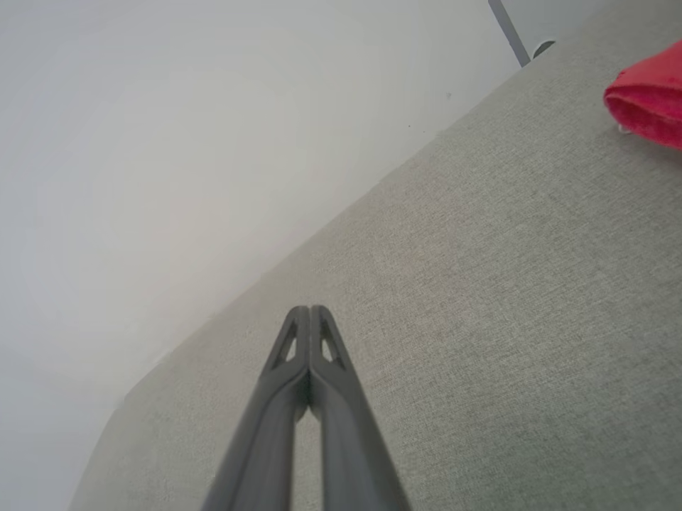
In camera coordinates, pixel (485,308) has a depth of 20.5 cm.
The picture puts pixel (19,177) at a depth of 49.8 cm.
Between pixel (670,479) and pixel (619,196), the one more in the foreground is pixel (670,479).
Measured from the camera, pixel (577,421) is 14.6 cm away.
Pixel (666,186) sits 18.4 cm from the camera.
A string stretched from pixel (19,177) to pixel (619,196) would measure 71.8 cm.
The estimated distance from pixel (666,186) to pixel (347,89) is 44.7 cm.
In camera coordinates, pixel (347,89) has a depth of 54.7 cm.
